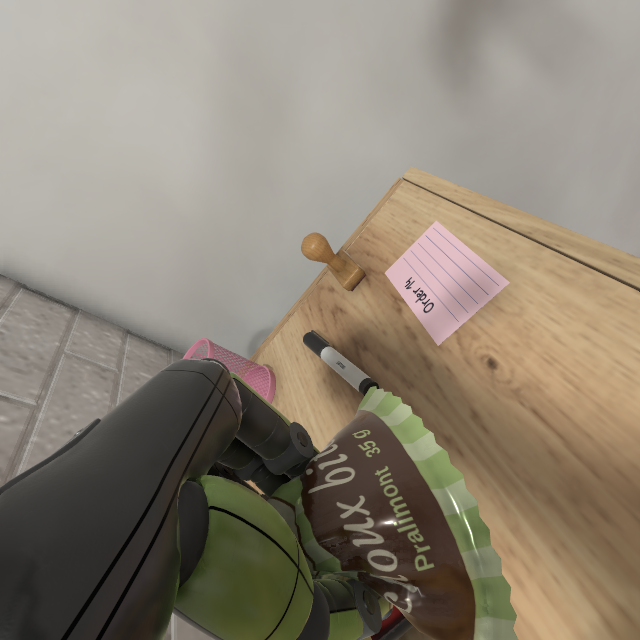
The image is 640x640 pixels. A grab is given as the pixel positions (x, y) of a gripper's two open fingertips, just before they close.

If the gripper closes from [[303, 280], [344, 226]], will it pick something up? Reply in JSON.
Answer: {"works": true}

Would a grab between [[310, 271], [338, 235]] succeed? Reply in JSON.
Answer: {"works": true}

